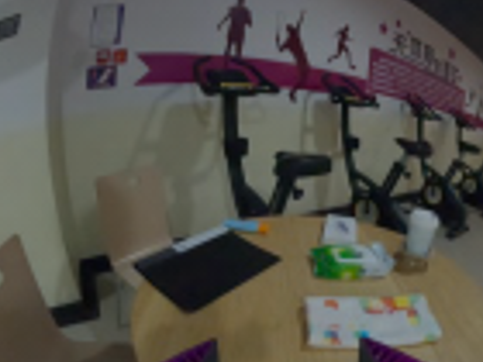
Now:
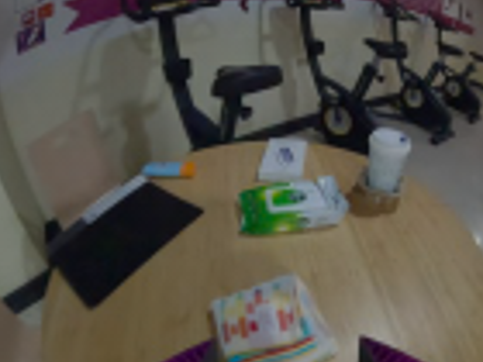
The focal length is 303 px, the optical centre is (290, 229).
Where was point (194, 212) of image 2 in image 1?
[274, 258]
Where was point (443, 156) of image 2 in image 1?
[458, 250]
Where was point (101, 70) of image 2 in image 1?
[162, 131]
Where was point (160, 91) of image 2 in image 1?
[211, 164]
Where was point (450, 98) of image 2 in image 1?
[466, 194]
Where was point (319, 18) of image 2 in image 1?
[355, 116]
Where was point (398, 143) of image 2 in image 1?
[429, 219]
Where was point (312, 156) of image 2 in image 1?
[361, 231]
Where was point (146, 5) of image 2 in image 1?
[215, 79]
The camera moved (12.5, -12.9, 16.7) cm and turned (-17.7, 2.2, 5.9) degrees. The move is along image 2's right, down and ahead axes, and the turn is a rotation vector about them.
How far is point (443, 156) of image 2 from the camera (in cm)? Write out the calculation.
In image 1: (458, 250)
Lens distortion: too large to triangulate
Depth by eye ≈ 259.1 cm
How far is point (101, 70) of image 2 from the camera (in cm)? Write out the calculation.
In image 1: (162, 131)
Lens distortion: too large to triangulate
Depth by eye ≈ 140.0 cm
